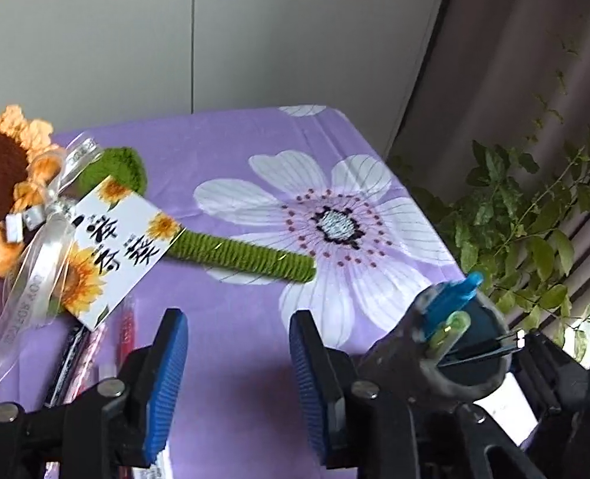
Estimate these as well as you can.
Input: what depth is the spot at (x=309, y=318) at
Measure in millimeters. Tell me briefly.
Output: Depth: 117 millimeters.
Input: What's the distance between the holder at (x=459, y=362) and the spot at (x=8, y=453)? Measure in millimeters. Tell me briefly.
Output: About 202 millimeters, straight-line.
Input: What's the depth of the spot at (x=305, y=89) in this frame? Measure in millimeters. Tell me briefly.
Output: Maybe 703 millimeters.
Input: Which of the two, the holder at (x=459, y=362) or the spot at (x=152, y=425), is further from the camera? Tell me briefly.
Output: The holder at (x=459, y=362) is further away.
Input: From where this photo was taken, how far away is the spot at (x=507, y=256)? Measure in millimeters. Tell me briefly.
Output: Around 559 millimeters.
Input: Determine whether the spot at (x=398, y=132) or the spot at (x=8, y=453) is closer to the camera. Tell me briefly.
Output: The spot at (x=8, y=453).
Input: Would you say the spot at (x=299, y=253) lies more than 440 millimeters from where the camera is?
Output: No.
